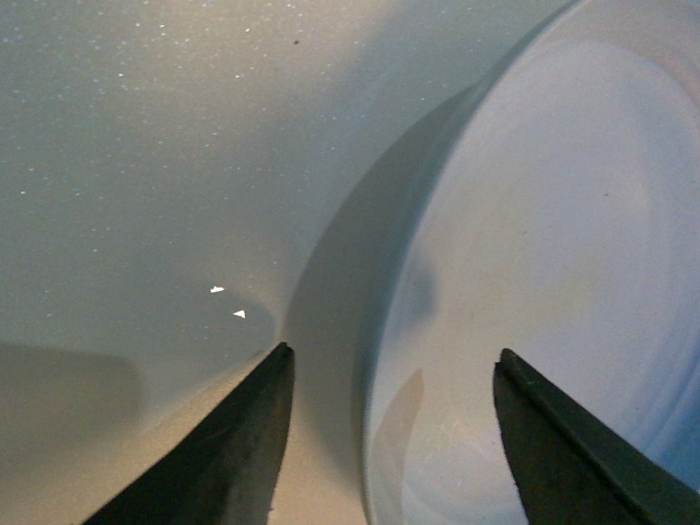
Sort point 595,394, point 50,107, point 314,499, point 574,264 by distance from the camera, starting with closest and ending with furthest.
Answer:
point 50,107, point 314,499, point 574,264, point 595,394

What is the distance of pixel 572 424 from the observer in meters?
0.07

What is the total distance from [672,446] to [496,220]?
156 millimetres

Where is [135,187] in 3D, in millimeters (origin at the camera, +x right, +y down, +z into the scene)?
(-42, -16, 85)

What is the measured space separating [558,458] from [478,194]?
0.06m

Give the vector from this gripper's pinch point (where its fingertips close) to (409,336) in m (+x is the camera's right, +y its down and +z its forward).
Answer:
(0.007, -0.004, 0.013)

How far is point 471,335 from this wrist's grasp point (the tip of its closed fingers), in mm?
33

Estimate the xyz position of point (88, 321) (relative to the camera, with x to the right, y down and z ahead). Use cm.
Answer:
(-5.2, 1.0, 8.6)

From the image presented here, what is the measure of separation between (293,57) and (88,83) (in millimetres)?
40

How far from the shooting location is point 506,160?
11.4 cm

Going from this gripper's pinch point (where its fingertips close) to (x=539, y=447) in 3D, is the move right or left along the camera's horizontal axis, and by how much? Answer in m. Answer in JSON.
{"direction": "right", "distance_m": 0.026}

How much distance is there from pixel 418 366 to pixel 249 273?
0.05m

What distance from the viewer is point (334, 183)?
0.10 m

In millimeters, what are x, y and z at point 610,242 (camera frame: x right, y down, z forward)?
(87, -9, 144)

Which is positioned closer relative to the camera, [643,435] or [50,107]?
[50,107]

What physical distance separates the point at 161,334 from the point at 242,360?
0.063 feet

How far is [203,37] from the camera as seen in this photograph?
0.280ft

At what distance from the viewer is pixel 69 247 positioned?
8.2 centimetres

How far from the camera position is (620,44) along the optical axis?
4.86 inches

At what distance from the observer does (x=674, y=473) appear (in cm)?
18.7

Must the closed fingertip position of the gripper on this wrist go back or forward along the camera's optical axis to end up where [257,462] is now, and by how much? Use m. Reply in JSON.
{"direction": "back", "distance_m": 0.022}

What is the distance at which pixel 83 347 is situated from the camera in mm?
87

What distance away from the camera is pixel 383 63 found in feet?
0.34

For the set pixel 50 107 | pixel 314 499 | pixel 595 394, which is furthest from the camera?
pixel 595 394

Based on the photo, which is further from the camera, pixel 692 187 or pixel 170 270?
pixel 692 187

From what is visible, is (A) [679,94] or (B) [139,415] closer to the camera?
(B) [139,415]

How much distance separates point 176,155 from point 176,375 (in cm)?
4.8
